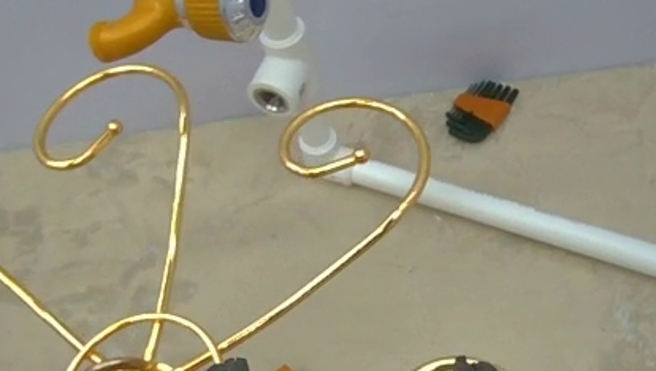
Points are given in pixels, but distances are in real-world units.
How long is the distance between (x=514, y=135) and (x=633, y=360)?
0.23 metres

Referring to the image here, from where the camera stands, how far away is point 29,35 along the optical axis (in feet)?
2.01

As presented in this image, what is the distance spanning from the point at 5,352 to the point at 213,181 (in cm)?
23.4

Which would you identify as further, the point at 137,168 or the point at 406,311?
the point at 137,168

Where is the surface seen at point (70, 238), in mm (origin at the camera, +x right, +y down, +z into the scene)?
(-240, 51, 652)

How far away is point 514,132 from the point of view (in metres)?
0.64

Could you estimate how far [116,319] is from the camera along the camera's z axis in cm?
59.6

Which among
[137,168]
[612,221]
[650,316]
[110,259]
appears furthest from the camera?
[137,168]

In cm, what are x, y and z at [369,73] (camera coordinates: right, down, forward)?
(4.1, -10.5, 66.3)

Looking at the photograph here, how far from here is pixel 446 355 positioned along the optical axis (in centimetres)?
52.8

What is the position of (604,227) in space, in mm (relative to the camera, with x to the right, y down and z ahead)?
(233, 36, 567)

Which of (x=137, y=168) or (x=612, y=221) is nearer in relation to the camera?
(x=612, y=221)

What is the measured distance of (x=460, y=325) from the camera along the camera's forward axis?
54.1 cm

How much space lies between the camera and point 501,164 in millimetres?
620

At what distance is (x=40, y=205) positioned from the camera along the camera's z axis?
0.68 m

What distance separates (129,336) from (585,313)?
1.238ft

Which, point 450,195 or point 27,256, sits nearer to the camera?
point 450,195

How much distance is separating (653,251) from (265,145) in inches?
14.18

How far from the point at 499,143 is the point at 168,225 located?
0.31 metres

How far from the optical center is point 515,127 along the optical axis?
0.64 meters

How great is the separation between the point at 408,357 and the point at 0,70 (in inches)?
17.48

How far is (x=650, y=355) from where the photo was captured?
0.50 m

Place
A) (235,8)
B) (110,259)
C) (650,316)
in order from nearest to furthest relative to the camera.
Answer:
(235,8), (650,316), (110,259)
